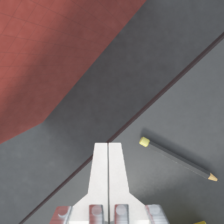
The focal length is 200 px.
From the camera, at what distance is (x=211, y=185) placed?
0.740 ft

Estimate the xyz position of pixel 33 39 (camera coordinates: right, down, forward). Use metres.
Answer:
(-0.203, -0.187, 0.512)

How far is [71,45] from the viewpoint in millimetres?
722

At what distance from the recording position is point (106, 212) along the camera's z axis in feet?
0.30

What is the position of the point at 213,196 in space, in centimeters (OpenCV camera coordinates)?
(11.6, 9.6, 22.8)

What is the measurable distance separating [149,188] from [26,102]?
708 mm

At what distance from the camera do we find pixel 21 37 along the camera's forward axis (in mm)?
467

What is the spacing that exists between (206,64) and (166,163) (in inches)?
4.60

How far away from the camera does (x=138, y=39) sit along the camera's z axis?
107.0 cm

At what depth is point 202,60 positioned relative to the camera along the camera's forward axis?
198mm

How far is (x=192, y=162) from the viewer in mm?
224

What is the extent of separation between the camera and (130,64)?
1.11 meters

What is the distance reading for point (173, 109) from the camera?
0.22 meters

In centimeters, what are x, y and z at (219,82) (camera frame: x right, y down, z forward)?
(10.6, -2.9, 20.0)

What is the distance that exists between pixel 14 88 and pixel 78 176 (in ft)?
1.60
